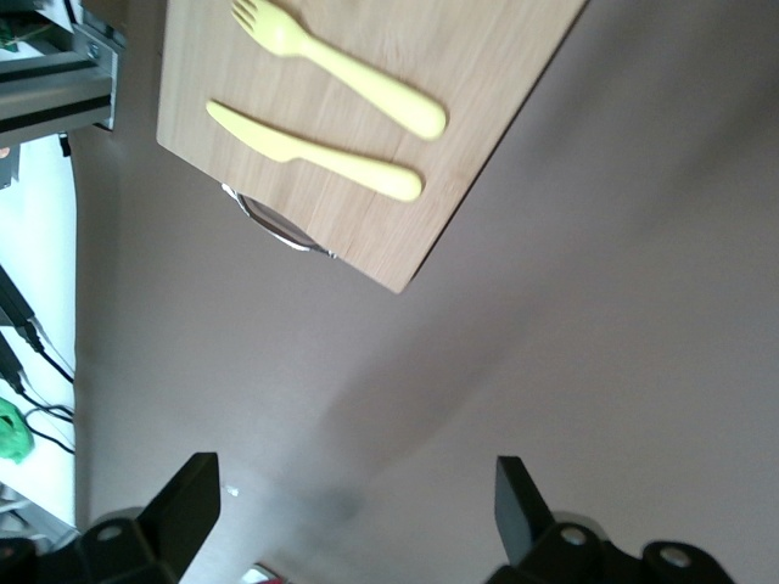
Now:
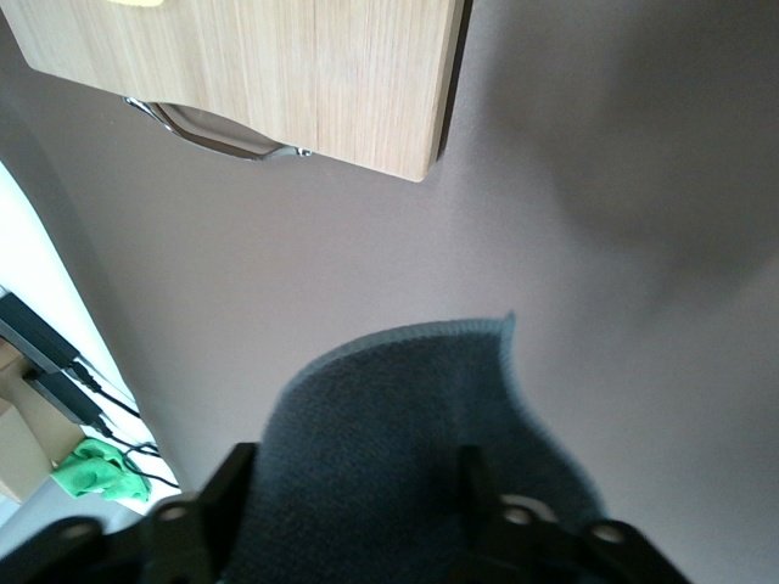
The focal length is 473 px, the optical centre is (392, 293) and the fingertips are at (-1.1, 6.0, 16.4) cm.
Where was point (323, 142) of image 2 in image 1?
[349, 255]
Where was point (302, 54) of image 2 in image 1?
[356, 214]
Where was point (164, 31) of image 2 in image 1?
[274, 170]
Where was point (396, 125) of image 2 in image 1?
[395, 264]
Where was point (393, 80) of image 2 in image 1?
[401, 244]
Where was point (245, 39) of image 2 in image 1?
[325, 195]
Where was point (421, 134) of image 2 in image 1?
[407, 272]
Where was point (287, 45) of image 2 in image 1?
[349, 207]
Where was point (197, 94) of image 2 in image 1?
[278, 204]
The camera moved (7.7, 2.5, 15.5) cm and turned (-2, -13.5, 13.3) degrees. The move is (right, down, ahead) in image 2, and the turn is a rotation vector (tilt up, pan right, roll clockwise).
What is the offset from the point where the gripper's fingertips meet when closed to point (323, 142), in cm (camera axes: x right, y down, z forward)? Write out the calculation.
Match in image 1: (349, 255)
Lens distortion: small
Corrected for the turn = (349, 255) rotated by (2, 13.5, -13.3) degrees = (450, 236)
Parallax in x = 450 - 323 = 127 px
Pixels from centre = 450 - 392 = 58 px
Depth = (focal length * move right - pixels from centre * move ahead) / parallax = (473 * 7.7 - 58 * 15.5) / 127 = (3642.1 - 899) / 127 = 2743.1 / 127 = 21.6 cm
Right of the camera = (x - centre x) * depth / focal length = (323 - 392) * 21.6 / 473 = -3.2 cm
Down from the camera = (y - centre y) * depth / focal length = (142 - 293) * 21.6 / 473 = -6.9 cm
Offset = (right, down, depth) - fingertips = (-3.2, -6.9, 21.6) - (-1.1, 6.0, 16.4) = (-2.1, -12.9, 5.2) cm
Would closing now pinch that exact spot? no
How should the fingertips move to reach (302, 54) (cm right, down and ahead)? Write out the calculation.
Match in image 1: (356, 214)
Lens distortion: small
Corrected for the turn = (356, 214) rotated by (2, 13.5, -13.3) degrees = (448, 194)
Parallax in x = 448 - 302 = 146 px
Pixels from centre = 448 - 392 = 56 px
Depth = (focal length * move right - pixels from centre * move ahead) / parallax = (473 * 7.7 - 56 * 15.5) / 146 = (3642.1 - 868) / 146 = 2774.1 / 146 = 19.0 cm
Right of the camera = (x - centre x) * depth / focal length = (302 - 392) * 19.0 / 473 = -3.6 cm
Down from the camera = (y - centre y) * depth / focal length = (54 - 293) * 19.0 / 473 = -9.6 cm
Offset = (right, down, depth) - fingertips = (-3.6, -9.6, 19.0) - (-1.1, 6.0, 16.4) = (-2.5, -15.6, 2.6) cm
Would closing now pinch that exact spot? no
